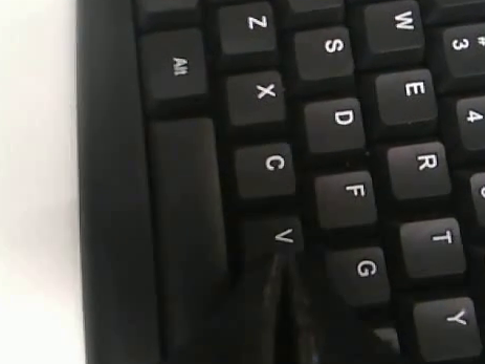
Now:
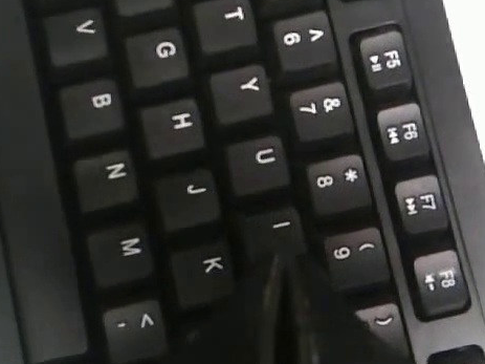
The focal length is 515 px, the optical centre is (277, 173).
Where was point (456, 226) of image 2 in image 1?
out of view
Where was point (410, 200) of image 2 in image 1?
out of view
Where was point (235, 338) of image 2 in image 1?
on the gripper
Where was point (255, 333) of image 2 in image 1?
on the gripper
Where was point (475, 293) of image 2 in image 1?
out of view
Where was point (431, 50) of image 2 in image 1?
out of view
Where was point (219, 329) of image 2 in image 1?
on the gripper
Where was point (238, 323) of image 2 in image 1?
on the gripper
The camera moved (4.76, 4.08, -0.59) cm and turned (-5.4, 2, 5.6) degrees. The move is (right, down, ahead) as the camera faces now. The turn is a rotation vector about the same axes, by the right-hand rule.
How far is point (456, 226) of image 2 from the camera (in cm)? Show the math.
Same point in image 1: out of view, so can't triangulate
Depth by eye ≈ 13.1 cm
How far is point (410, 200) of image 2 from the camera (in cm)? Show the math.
Same point in image 1: out of view, so can't triangulate
Depth by eye ≈ 12.9 cm
